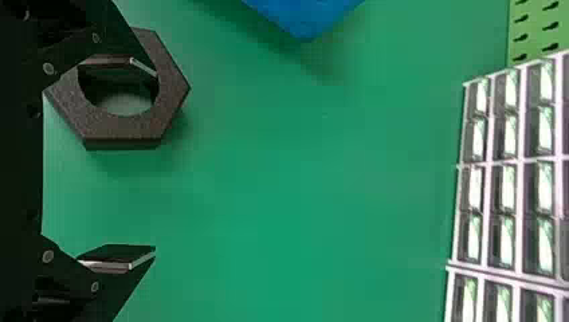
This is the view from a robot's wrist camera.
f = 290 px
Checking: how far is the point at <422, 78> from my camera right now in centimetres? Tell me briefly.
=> It's about 46.6 centimeters away.
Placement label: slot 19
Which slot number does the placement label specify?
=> The placement label specifies slot 19.
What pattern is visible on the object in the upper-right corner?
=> Rows of dark holes
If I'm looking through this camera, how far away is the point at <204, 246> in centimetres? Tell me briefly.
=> About 27.2 centimeters from the camera.
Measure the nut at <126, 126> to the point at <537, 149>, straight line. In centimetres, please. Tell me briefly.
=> Roughly 50.7 centimeters.
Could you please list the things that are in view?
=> In view are a black gripper, a dark hexagonal nut, a blue object, a green perforated panel and a grid of compartments on a green surface.
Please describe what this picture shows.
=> A black gripper is positioned at the left beside a dark hexagonal nut on a green surface, with a blue object at the top and a grid-like item at the right.
